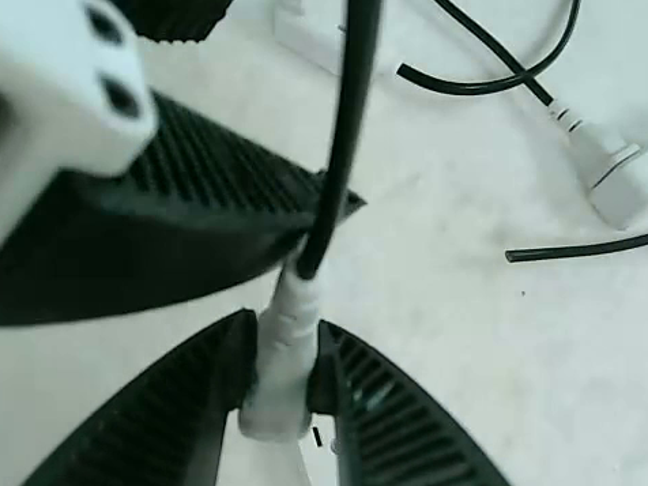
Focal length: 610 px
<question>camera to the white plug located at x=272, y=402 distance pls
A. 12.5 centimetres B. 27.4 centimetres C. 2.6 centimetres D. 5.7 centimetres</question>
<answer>A</answer>
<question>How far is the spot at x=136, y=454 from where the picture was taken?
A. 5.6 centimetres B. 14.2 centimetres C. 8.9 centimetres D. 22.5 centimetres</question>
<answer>C</answer>
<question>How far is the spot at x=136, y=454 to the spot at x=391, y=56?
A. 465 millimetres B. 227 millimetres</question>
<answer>B</answer>
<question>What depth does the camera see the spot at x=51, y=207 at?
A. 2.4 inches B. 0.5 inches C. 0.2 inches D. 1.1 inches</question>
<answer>A</answer>
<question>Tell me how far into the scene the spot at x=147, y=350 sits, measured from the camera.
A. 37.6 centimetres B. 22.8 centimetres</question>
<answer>B</answer>
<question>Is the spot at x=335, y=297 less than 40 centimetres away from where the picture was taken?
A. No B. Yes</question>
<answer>B</answer>
